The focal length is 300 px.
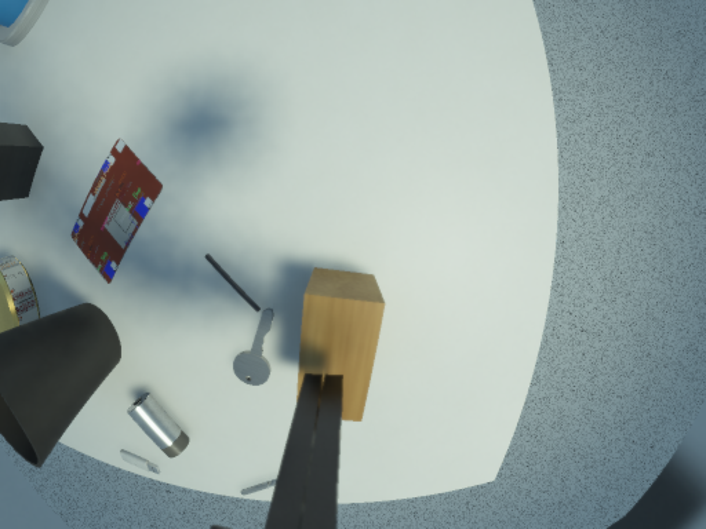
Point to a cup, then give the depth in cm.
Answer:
[59, 371], 10.1 cm

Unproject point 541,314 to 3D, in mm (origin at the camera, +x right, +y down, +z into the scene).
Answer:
(131, 35, 175)

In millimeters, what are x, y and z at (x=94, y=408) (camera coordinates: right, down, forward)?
(-252, 140, 185)

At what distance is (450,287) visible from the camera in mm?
167

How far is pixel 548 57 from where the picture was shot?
716mm

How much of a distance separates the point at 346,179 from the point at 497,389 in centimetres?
17.9

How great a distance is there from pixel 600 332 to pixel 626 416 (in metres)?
1.018

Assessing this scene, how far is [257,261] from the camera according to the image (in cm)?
15.9

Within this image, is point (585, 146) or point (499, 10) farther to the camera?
point (585, 146)

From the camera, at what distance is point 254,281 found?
162mm

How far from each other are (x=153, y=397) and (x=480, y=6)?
36.5cm

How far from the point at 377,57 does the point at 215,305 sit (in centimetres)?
17.1

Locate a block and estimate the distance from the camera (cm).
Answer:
(341, 332), 12.2 cm

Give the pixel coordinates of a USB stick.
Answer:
[139,462]

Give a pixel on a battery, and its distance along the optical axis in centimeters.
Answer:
(159, 426), 16.4 centimeters

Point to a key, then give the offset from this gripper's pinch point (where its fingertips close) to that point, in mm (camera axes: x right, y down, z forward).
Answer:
(254, 357), offset (-49, 9, 56)

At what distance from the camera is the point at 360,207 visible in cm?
15.5

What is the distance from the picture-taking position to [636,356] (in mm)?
1045

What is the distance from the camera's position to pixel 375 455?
198 mm

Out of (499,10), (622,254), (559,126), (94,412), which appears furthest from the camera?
(622,254)

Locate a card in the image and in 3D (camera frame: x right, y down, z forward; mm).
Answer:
(115, 210), at (-154, -35, 147)

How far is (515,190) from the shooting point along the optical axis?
0.509 ft
